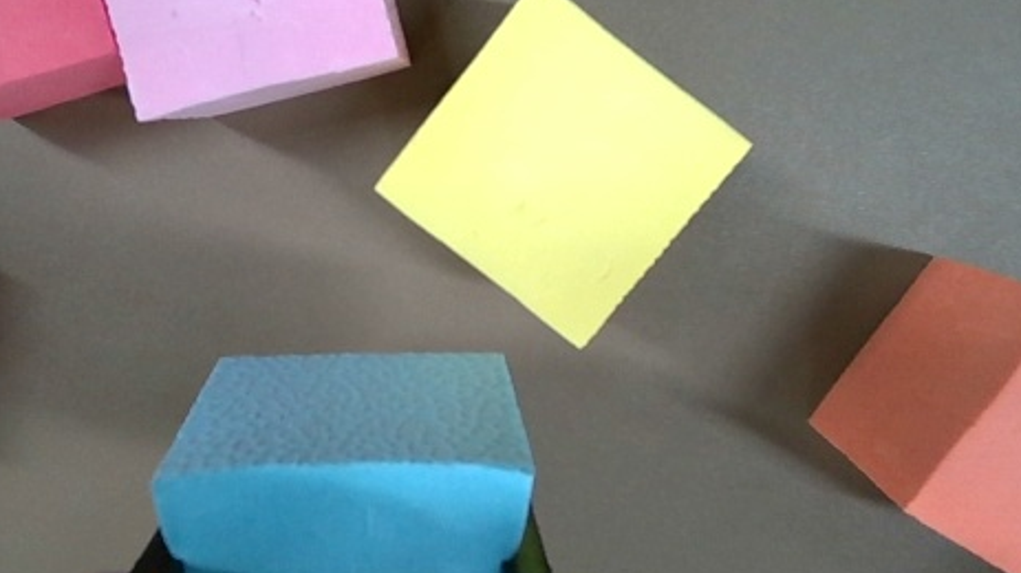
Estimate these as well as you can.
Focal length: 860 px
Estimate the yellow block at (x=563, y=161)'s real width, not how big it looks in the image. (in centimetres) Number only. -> 6.0
